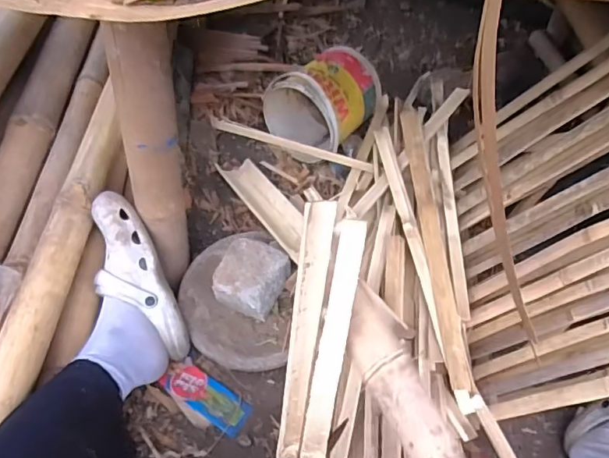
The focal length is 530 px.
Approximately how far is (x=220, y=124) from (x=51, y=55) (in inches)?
13.08

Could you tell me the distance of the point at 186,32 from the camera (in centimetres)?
126.3

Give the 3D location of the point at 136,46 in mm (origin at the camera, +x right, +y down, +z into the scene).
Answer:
(-178, -193, 557)

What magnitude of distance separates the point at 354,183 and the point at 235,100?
0.378 meters

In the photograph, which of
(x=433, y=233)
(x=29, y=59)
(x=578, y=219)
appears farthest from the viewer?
(x=29, y=59)

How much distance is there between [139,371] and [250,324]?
0.629 feet

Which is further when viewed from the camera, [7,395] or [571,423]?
[571,423]

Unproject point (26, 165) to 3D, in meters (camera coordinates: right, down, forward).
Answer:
(-0.452, -0.104, 0.856)

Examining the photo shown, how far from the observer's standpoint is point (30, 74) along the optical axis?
0.953 m

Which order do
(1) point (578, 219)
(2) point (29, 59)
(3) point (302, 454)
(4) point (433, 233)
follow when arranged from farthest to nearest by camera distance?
1. (2) point (29, 59)
2. (4) point (433, 233)
3. (1) point (578, 219)
4. (3) point (302, 454)

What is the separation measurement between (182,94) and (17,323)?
2.123 ft

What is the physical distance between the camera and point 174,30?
3.940 feet

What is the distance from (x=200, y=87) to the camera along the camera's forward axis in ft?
3.969

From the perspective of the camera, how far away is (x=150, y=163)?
700 mm

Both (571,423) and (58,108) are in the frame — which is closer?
(571,423)

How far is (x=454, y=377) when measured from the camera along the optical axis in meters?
0.747

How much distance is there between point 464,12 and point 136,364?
125.5cm

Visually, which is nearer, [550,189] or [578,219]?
[578,219]

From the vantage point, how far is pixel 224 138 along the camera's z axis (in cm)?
114.0

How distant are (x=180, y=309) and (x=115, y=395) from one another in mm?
189

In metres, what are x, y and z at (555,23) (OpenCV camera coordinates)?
(0.620, -0.506, 1.295)

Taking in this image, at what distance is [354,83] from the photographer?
102.6cm

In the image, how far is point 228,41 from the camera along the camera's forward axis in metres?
1.273
